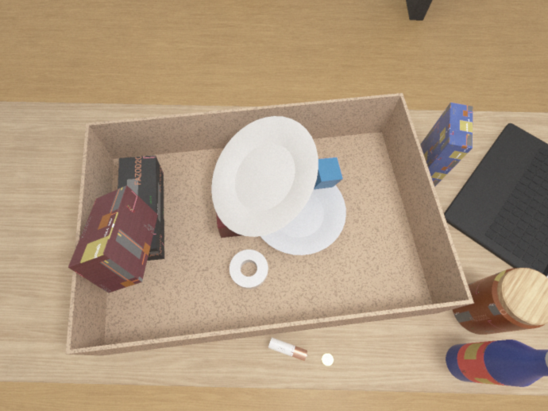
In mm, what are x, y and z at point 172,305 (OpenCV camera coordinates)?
(-184, 182, 635)

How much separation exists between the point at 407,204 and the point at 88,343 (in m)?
0.621

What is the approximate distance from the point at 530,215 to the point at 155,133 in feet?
2.492

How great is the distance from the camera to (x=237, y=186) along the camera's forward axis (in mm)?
653

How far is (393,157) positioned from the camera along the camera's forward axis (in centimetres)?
75.4

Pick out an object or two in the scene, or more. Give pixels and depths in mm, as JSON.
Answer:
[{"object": "bottle", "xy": [510, 362], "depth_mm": 467}, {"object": "battery", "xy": [287, 349], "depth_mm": 596}, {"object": "plate", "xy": [264, 176], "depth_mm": 626}]

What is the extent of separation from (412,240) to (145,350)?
21.02 inches

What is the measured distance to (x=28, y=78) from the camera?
5.523 feet

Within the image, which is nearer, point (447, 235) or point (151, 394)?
point (447, 235)

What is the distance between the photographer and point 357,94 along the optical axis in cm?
169.0

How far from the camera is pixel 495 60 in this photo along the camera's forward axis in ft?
5.900

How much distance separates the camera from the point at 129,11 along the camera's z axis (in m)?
1.881

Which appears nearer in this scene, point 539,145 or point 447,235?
point 447,235

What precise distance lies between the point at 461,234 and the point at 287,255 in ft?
1.141

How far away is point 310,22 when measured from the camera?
1.878 meters

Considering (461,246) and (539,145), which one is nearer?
(461,246)

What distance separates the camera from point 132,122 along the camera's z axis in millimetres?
657

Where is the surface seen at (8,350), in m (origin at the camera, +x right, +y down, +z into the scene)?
(-0.462, 0.251, 0.598)
